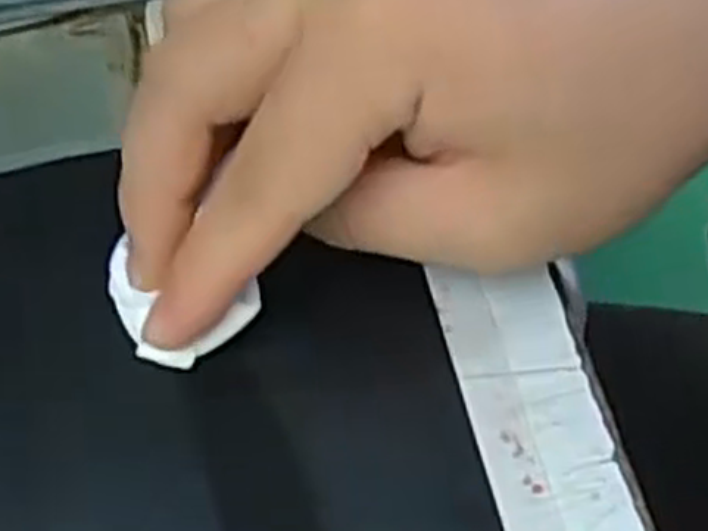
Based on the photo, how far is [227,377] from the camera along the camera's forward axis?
233mm

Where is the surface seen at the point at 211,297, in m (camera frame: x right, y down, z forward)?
(-0.028, 0.006, 0.221)

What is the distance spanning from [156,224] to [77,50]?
0.090 metres

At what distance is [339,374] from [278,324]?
1.7 centimetres

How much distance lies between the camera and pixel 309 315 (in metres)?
0.234

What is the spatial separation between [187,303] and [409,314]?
0.148 feet

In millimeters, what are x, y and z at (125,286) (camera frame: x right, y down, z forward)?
(-49, 4, 238)

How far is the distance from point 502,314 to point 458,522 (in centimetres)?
4.6

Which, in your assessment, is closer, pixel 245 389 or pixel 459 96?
pixel 459 96

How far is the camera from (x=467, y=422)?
0.724 feet

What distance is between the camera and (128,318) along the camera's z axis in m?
0.238

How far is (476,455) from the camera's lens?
21.8cm

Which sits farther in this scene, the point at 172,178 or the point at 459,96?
the point at 172,178

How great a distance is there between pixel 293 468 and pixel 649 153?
0.092 metres

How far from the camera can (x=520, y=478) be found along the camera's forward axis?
8.48 inches

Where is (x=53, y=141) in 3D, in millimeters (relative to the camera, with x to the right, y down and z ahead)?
(-74, -31, 271)

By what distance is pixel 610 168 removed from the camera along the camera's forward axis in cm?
21.7

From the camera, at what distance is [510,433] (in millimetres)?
221

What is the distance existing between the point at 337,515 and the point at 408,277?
0.050m

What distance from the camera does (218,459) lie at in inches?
8.94
